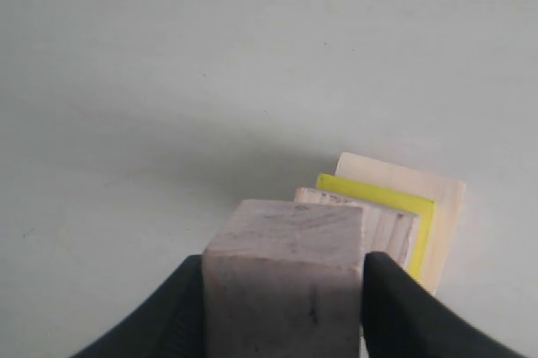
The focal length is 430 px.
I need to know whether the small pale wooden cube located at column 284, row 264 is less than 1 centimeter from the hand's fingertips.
No.

